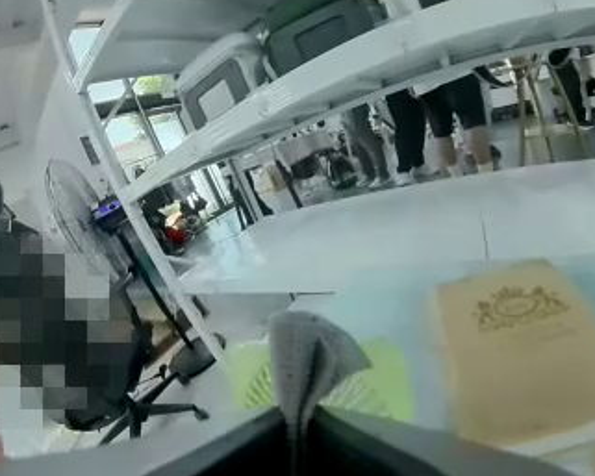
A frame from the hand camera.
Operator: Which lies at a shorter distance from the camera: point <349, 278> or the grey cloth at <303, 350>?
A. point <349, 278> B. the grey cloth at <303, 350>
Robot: B
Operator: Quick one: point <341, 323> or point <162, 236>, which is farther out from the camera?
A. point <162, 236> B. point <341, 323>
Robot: A
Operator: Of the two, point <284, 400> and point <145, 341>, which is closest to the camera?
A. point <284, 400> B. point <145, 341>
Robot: A
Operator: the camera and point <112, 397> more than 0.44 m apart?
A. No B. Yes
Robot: B
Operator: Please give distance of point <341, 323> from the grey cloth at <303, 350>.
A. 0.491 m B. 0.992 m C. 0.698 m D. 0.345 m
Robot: D
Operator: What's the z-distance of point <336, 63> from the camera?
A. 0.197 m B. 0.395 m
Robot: B
